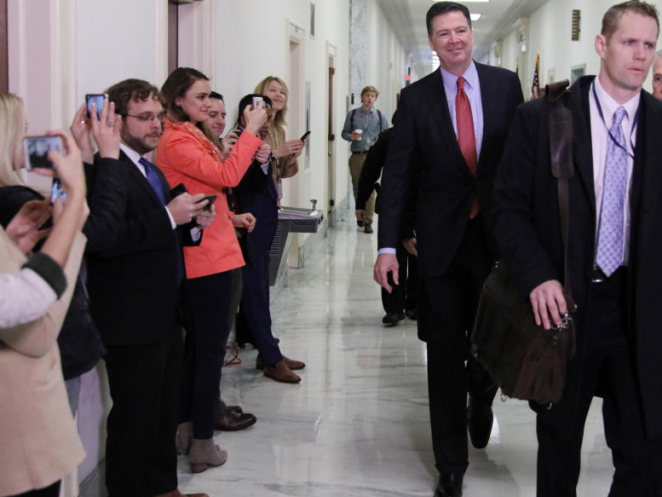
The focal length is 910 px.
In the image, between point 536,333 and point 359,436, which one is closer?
point 536,333

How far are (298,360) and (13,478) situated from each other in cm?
370

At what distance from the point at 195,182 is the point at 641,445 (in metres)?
1.93

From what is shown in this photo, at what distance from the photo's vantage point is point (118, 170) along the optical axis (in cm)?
255

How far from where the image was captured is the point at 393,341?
19.3 ft

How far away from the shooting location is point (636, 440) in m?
2.54

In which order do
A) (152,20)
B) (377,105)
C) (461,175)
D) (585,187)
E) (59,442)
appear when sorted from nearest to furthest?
(59,442) → (585,187) → (461,175) → (152,20) → (377,105)

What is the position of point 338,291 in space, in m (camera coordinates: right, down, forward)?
(0.06, 0.36, 7.52)

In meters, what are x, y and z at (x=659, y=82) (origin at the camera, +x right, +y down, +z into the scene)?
(1.30, -0.66, 3.64)

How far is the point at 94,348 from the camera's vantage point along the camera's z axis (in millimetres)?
2319

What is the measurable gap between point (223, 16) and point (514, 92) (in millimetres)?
2440

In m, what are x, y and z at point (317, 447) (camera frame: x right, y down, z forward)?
(-0.06, 0.86, 3.93)

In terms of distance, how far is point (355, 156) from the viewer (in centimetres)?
1165

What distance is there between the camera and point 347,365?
529 centimetres

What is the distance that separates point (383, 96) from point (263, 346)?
59.8 ft

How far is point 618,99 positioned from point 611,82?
52 mm

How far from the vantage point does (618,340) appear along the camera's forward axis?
2563 millimetres

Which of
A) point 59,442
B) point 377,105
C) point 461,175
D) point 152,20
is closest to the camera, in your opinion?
point 59,442

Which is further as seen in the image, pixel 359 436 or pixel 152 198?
pixel 359 436

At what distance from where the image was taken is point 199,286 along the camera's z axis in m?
3.49

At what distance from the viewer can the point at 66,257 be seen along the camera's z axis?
5.47 ft

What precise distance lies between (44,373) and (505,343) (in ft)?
4.59

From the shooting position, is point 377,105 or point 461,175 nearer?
point 461,175
